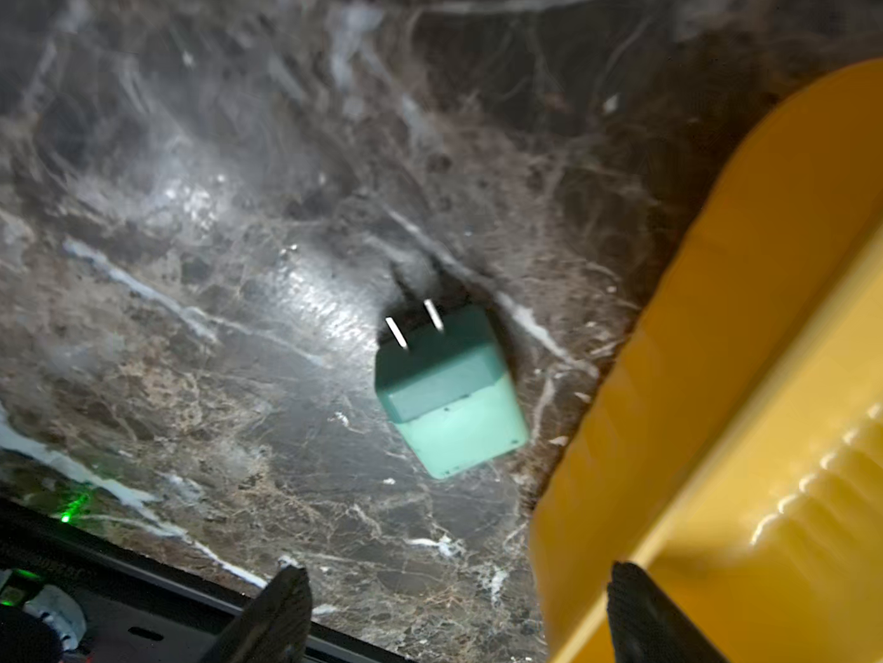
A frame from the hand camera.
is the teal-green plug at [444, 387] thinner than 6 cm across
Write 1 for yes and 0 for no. 1
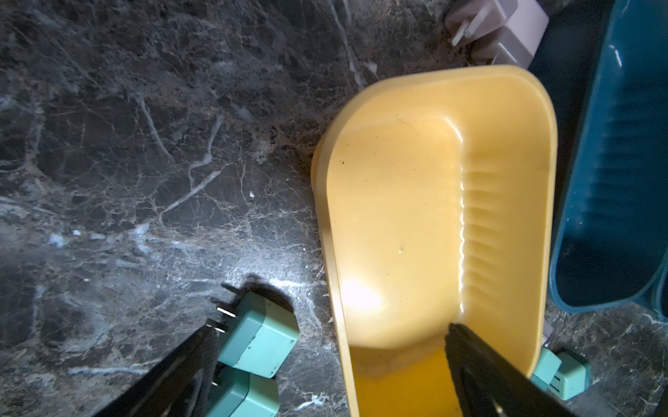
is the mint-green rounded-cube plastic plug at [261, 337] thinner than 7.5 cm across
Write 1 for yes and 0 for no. 1
